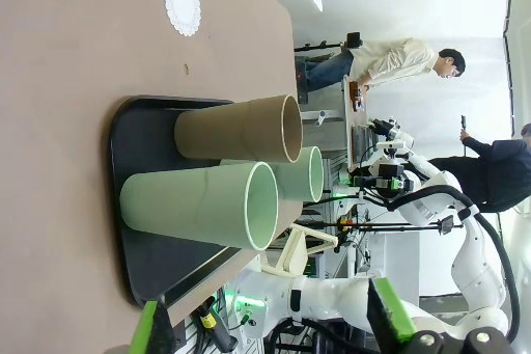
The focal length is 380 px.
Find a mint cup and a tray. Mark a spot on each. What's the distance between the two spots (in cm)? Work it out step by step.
Mint cup: at (221, 205), depth ≈ 31.8 cm
Tray: at (161, 265), depth ≈ 45.7 cm
Gap across the image ≈ 14.0 cm
Depth gap = 45.7 − 31.8 = 13.9 cm
Total distance = √(gap across the image² + depth gap²) = √(14.0² + 13.9²) = 19.7 cm
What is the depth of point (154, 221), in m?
0.352
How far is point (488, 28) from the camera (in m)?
2.813
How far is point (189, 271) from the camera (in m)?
0.520
